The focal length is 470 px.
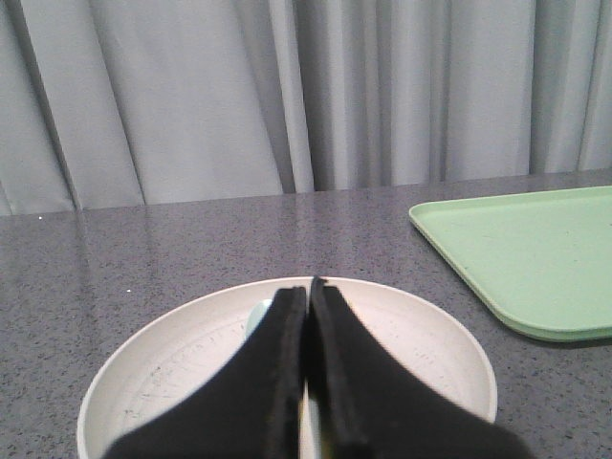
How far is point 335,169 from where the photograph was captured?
664 mm

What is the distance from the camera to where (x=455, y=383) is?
245 millimetres

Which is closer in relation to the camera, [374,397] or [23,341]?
[374,397]

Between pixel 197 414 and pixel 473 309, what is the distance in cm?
30.2

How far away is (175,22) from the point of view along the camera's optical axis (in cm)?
58.6

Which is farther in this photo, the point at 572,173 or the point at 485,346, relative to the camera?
the point at 572,173

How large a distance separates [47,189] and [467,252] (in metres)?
0.553

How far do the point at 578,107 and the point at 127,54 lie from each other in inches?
23.62

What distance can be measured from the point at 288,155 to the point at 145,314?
13.82 inches

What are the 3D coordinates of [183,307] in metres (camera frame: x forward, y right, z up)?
(0.306, -0.080, -0.065)

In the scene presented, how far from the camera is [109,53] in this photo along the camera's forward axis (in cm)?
59.8

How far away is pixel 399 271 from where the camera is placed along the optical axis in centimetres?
39.9

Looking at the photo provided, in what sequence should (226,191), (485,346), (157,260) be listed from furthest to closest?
(226,191), (157,260), (485,346)

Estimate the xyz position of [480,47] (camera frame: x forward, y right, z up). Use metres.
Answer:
(0.614, 0.226, 0.209)

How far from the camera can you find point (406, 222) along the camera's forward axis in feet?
1.682

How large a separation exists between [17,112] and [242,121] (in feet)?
0.937

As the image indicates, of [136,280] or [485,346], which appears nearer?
[485,346]

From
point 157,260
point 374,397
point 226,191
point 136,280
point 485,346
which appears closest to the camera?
point 374,397

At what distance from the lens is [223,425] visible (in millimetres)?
61

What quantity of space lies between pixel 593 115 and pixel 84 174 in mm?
694

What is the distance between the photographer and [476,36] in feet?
1.999

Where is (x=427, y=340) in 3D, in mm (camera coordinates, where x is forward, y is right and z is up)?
(278, 72, -78)

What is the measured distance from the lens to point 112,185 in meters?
0.648
